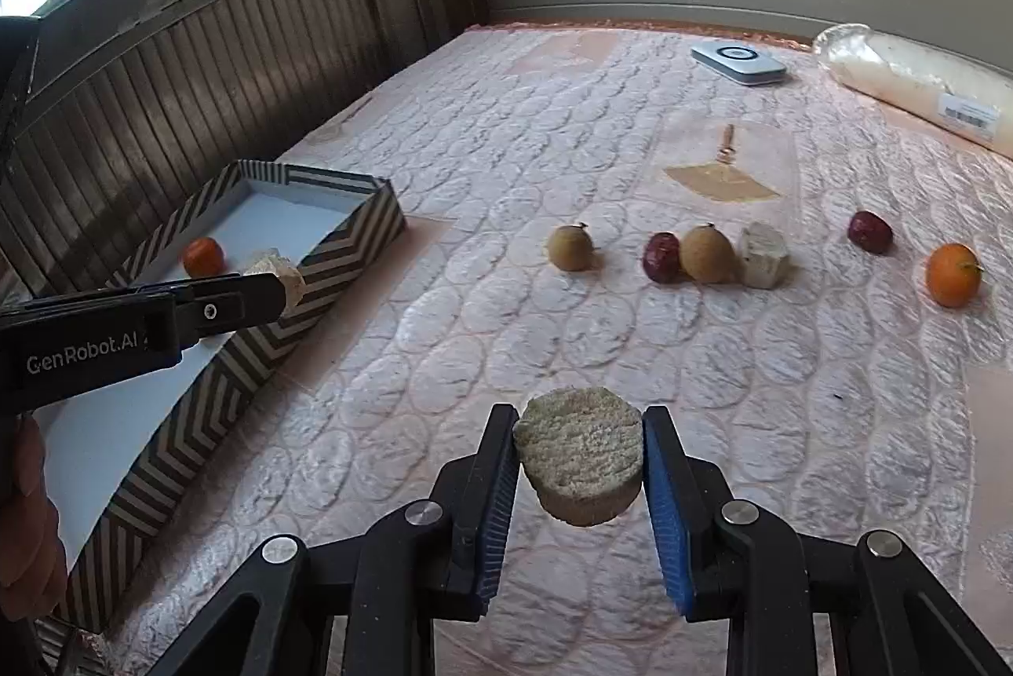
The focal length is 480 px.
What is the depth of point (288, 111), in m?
0.529
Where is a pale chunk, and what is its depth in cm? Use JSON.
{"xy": [763, 256], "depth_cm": 21.5}
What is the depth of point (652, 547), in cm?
14.9
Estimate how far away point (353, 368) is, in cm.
21.8
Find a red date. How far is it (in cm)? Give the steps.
Position in the image: (661, 256)
Edge pixels: (657, 232), (665, 284)
Size in pixels = √((665 - 657)² + (284 - 232)²) = 53 px
Actual size ≈ 2.6 cm
Depth = focal length × actual size / size in pixels = 480 × 2.6 / 53 = 23.5 cm
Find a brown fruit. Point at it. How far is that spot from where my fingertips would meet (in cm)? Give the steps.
Where the fingertips would meet: at (573, 432), depth ≈ 12.9 cm
Brown fruit: at (570, 247), depth ≈ 23.7 cm
Forward = object depth - fingertip depth = 23.7 - 12.9 = 10.8 cm
Right of the fingertips ≈ -0.1 cm
Down from the fingertips ≈ -6.2 cm
Straight-line distance = √(forward² + right² + down²) = √(10.8² + (-0.1)² + (-6.2)²) = 12.5 cm
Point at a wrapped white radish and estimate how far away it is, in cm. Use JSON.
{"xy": [951, 105], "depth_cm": 29.1}
